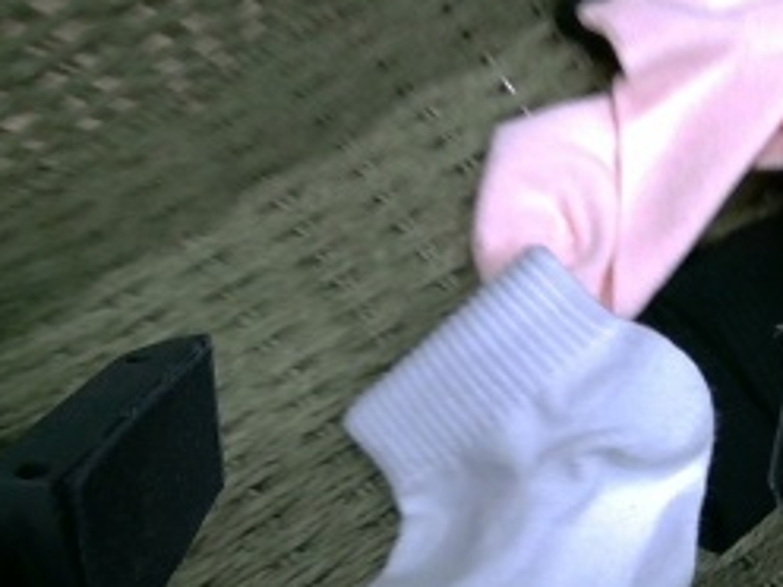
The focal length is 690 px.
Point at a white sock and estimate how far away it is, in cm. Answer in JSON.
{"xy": [531, 427], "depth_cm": 16.2}
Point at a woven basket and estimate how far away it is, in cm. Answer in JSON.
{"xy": [96, 175], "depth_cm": 20.2}
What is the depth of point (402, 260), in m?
0.205
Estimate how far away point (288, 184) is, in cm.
20.6
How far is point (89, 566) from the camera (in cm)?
6.8
